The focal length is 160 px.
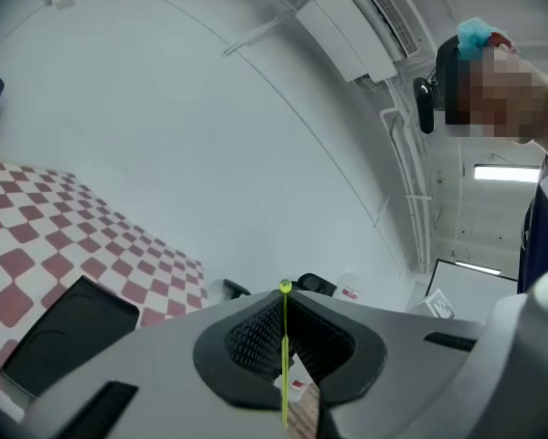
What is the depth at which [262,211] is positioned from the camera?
113.7 cm

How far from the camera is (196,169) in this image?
0.888 m

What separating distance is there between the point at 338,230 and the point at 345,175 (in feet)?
1.958

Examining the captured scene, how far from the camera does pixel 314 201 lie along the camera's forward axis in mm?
1371

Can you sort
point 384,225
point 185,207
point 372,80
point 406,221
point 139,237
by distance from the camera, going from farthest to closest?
point 406,221 > point 384,225 > point 372,80 > point 185,207 > point 139,237

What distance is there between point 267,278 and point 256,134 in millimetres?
1112

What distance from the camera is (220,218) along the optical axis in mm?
1003

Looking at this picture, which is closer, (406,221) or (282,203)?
(282,203)

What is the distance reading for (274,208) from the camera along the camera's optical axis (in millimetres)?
1182

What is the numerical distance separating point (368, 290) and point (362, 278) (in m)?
0.423

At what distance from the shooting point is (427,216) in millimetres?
1841

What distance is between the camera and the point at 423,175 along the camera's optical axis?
1.505 metres

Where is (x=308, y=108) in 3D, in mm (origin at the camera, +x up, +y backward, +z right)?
(1004, -1201, 304)

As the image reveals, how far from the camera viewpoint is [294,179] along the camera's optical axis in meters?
1.231

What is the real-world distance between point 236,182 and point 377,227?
206.8cm

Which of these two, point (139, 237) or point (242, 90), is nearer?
point (139, 237)

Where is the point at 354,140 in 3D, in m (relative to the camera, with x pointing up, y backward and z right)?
(0.913, -1.550, 0.925)

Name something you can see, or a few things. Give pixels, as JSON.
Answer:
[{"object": "thin yellow-green stick", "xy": [285, 360]}]
